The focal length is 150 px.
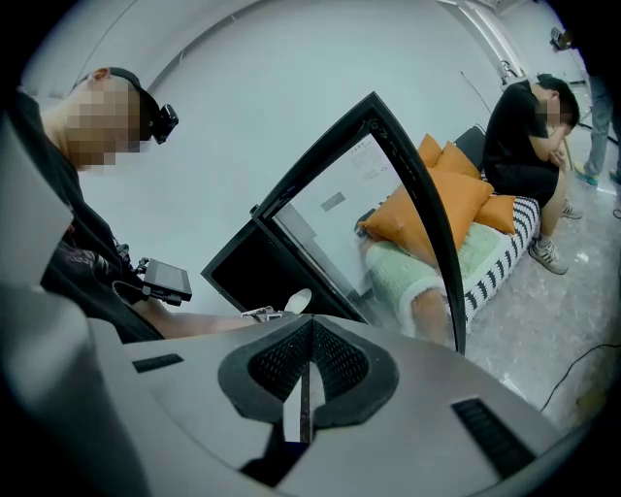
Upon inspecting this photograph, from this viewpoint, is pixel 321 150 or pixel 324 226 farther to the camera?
pixel 324 226

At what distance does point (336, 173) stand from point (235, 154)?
0.918 m

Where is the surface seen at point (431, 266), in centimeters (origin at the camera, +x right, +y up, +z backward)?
(39.6, -7.5, -40.8)

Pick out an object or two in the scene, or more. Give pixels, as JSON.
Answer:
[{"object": "person", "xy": [529, 127]}]

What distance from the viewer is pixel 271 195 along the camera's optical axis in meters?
0.319

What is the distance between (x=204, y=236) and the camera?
94.7cm

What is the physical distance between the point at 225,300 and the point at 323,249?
0.859 meters

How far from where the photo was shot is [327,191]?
0.943 ft

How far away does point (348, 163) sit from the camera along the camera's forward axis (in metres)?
0.235

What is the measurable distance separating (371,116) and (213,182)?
106.6cm

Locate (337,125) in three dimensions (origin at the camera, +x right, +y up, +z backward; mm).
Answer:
(36, 173, -178)

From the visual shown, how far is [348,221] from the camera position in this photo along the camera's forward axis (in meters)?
0.316

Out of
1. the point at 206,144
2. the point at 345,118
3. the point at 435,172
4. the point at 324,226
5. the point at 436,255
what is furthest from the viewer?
the point at 206,144

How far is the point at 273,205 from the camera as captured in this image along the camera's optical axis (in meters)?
0.343

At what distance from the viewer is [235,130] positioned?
30.30 inches

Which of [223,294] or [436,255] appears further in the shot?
[223,294]

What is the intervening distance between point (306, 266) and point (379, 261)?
341mm

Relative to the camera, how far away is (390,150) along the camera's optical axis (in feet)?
0.596
